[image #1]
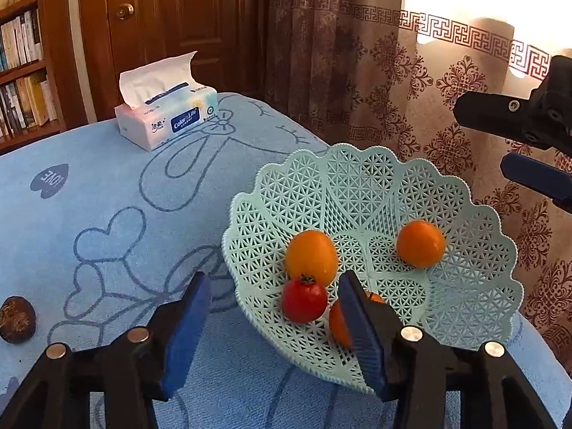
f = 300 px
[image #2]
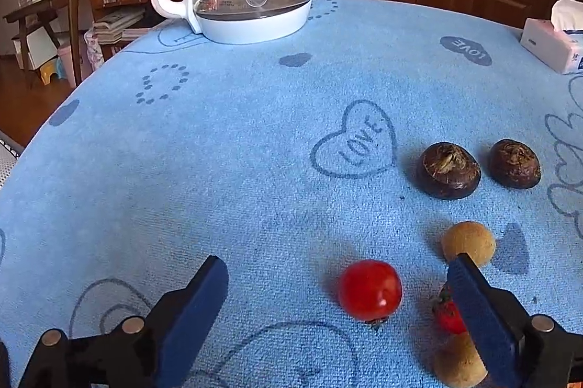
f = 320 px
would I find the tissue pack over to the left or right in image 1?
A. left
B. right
A
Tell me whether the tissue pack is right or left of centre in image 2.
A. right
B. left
A
